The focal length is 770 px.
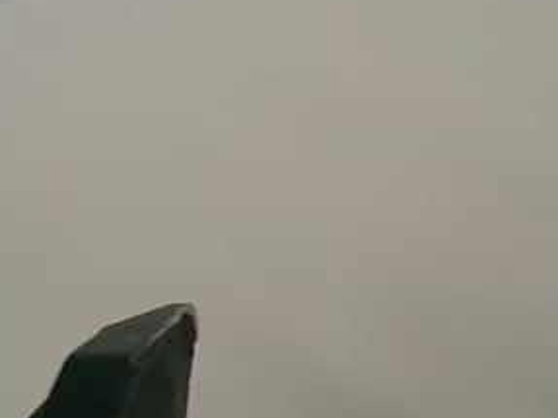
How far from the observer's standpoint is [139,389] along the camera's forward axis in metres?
0.073

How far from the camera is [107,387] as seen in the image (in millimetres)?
71

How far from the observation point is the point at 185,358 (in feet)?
0.309

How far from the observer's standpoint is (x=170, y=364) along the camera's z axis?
8.6cm
